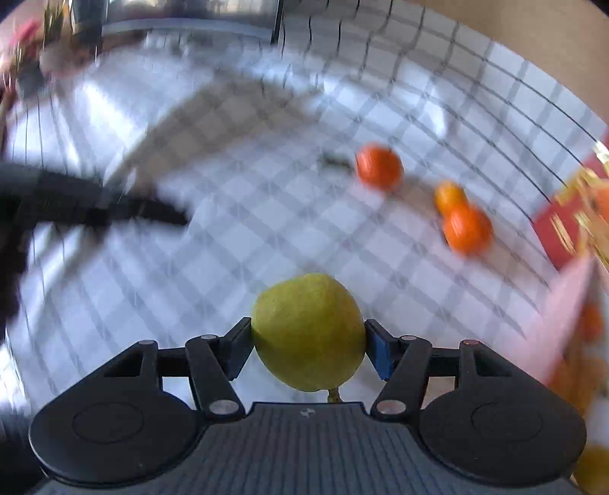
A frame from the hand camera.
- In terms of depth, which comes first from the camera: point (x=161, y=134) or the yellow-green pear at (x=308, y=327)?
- The yellow-green pear at (x=308, y=327)
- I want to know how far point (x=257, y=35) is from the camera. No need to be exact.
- Approx. 26 centimeters
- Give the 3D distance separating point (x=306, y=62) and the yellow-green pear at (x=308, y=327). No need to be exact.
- Approx. 37 centimeters
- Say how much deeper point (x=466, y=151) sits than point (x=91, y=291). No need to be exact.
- Approx. 7 centimeters
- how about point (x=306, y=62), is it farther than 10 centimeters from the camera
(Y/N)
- Y
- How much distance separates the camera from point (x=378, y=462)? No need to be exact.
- Approx. 4 centimeters
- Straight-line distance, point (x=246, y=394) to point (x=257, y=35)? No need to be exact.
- Approx. 37 centimeters
